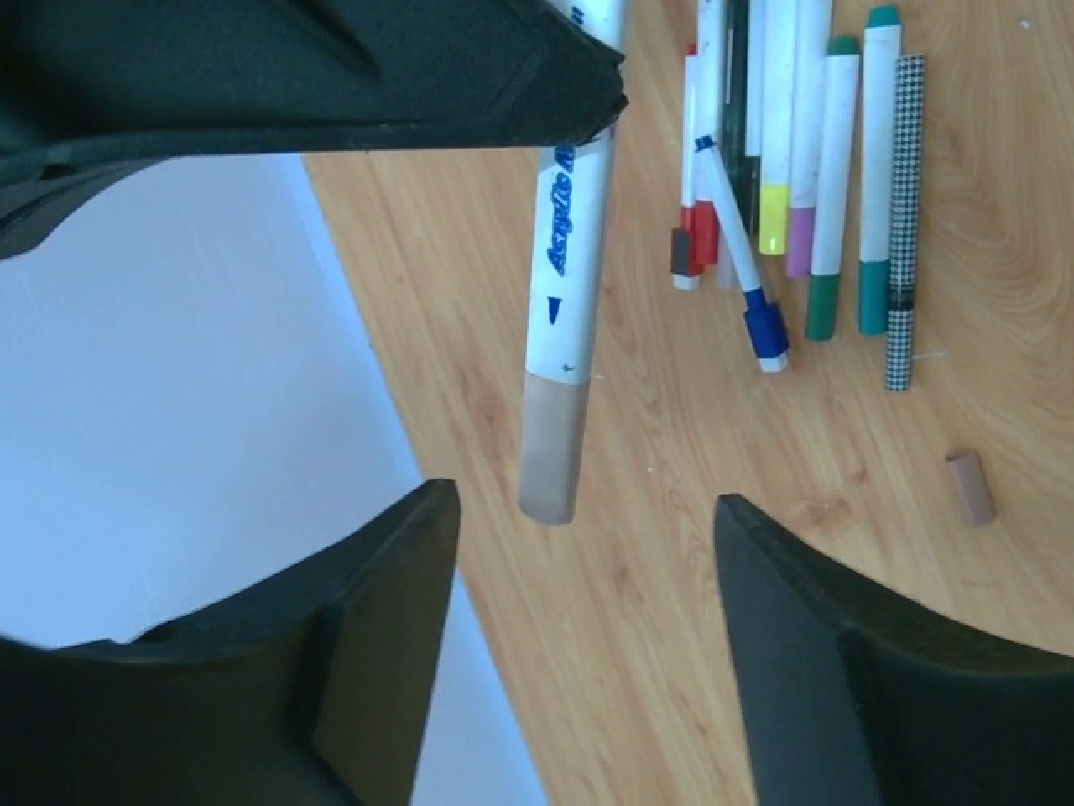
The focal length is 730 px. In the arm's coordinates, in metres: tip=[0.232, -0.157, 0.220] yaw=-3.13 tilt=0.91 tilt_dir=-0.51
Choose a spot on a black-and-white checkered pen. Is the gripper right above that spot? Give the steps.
Black-and-white checkered pen: at (912, 62)
Going straight down, the gripper lands at: (583, 500)
Offset right in the picture ≈ -0.046 m, ignoring height (the point only appears right of the landing spot because of the viewpoint)
Offset up in the picture ≈ 0.081 m
Picture right, in the arm's axes = (cos(yaw), sin(yaw)) = (cos(-3.13), sin(-3.13)) = (-1.000, -0.012)
Picture up, in the arm's axes = (-sin(yaw), cos(yaw)) = (0.012, -1.000)
Move = offset right × picture right + offset up × picture up = -0.046 × (-1.000, -0.012) + 0.081 × (0.012, -1.000) = (0.047, -0.080) m
Target = tip + move = (0.232, -0.157) + (0.047, -0.080) = (0.279, -0.237) m
Length of the move = √(0.047² + (-0.080)²) = 0.093 m
Lined up (within 0.02 m)? 0.093 ≥ 0.02, so no
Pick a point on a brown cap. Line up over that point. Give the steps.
Brown cap: at (967, 469)
Going straight down, the gripper lands at: (583, 500)
Offset right in the picture ≈ 0.008 m
Offset up in the picture ≈ -0.068 m, ignoring height (the point only appears above the landing spot because of the viewpoint)
Picture right, in the arm's axes = (cos(yaw), sin(yaw)) = (cos(-3.13), sin(-3.13)) = (-1.000, -0.012)
Picture up, in the arm's axes = (-sin(yaw), cos(yaw)) = (0.012, -1.000)
Move = offset right × picture right + offset up × picture up = 0.008 × (-1.000, -0.012) + (-0.068) × (0.012, -1.000) = (-0.009, 0.068) m
Target = tip + move = (0.232, -0.157) + (-0.009, 0.068) = (0.223, -0.089) m
Length of the move = √((-0.009)² + 0.068²) = 0.069 m
Already lined up (within 0.02 m)? 0.069 ≥ 0.02, so no
